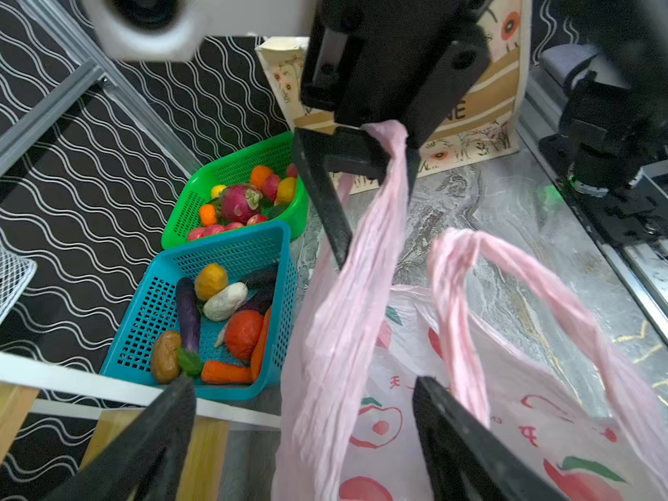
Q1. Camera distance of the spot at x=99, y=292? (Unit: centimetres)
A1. around 48 cm

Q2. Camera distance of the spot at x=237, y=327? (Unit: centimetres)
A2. around 43 cm

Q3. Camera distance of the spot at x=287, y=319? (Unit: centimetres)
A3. around 46 cm

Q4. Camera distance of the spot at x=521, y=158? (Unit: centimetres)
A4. around 49 cm

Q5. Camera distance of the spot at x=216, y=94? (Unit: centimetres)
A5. around 60 cm

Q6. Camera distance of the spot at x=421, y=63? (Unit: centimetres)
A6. around 12 cm

